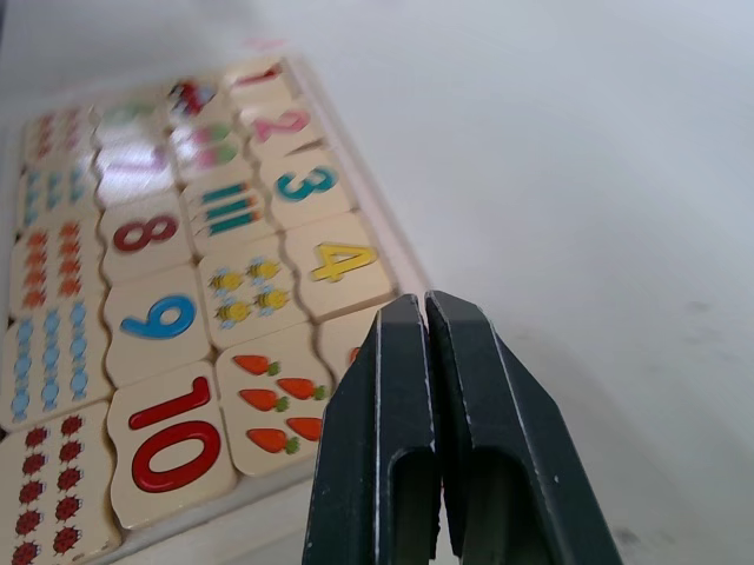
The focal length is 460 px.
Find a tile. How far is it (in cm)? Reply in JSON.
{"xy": [166, 430], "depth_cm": 11.6}
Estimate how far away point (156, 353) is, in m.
0.129
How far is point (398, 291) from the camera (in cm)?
14.0
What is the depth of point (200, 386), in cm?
12.3
